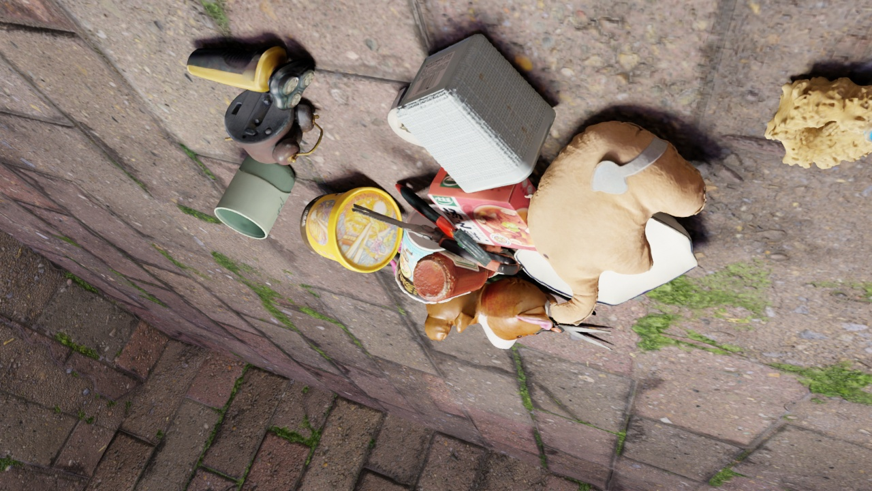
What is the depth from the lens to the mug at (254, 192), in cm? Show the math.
Edge pixels: (276, 164), (240, 233)
True size across the view ≈ 11.6 cm
Size in the image = sqrt((276 - 240)^2 + (233 - 164)^2) = 78 px
Focal length ≈ 630 px
Distance = focal length * true size / size in the image = 630 * 11.6 / 78 = 93.7 cm
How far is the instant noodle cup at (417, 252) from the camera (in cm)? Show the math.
Edge pixels: (420, 214), (417, 300)
True size across the view ≈ 12.1 cm
Size in the image = sqrt((420 - 417)^2 + (300 - 214)^2) = 86 px
Distance = focal length * true size / size in the image = 630 * 12.1 / 86 = 88.6 cm
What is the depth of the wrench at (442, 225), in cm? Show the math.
Edge pixels: (396, 184), (489, 263)
True size across the view ≈ 14.3 cm
Size in the image = sqrt((489 - 396)^2 + (263 - 184)^2) = 122 px
Distance = focal length * true size / size in the image = 630 * 14.3 / 122 = 73.8 cm
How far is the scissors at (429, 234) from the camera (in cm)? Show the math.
Edge pixels: (357, 205), (514, 274)
True size across the view ≈ 21.3 cm
Size in the image = sqrt((514 - 357)^2 + (274 - 205)^2) = 171 px
Distance = focal length * true size / size in the image = 630 * 21.3 / 171 = 78.5 cm
